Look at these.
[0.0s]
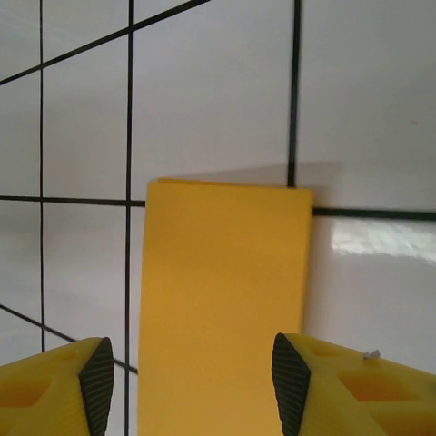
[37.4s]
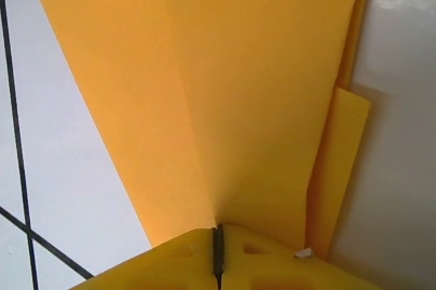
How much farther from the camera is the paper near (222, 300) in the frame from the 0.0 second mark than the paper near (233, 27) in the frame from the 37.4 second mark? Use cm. 9
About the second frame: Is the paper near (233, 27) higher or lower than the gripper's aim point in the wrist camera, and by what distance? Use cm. up by 5
